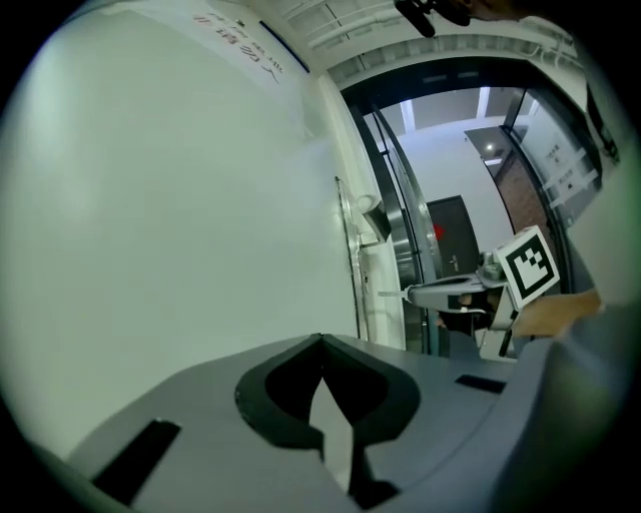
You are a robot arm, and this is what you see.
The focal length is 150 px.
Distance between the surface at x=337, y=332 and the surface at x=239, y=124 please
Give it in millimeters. Approximately 237 millimeters.
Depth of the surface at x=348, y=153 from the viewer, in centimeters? Depth: 36.7 centimeters.
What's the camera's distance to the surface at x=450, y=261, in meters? 2.311 meters.
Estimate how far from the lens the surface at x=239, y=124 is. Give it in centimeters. Roughly 9.9 centimeters.
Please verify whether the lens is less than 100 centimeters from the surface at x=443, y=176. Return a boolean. false
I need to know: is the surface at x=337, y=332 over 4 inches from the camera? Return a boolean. true
